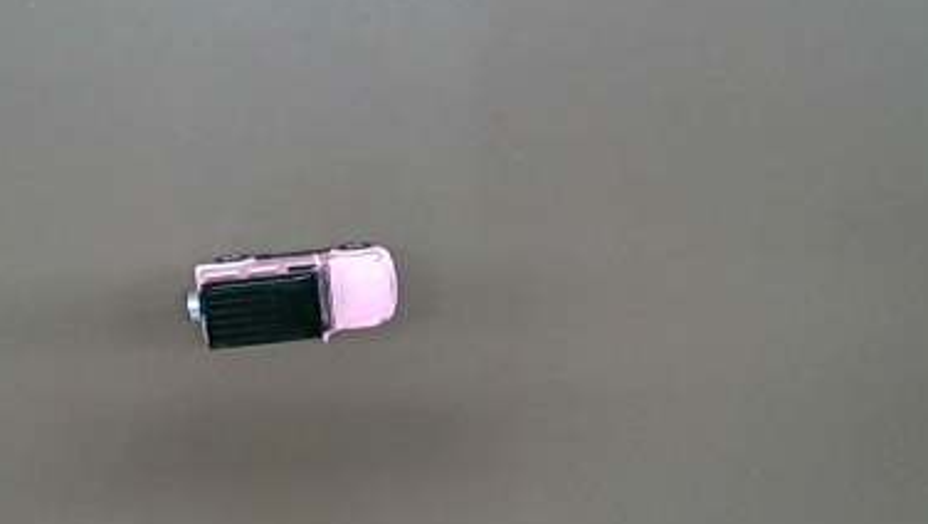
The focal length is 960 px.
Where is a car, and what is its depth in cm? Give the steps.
Location: (257, 300)
Endpoints: (187, 306), (396, 285)
Size in pixels = √((396 − 187)² + (306 − 285)²) = 210 px
True size ≈ 13.1 cm
Distance from the camera = focal length × true size / size in pixels = 960 × 13.1 / 210 = 59.9 cm
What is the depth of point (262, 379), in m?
0.64
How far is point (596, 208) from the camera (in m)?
0.63
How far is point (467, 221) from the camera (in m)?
0.63
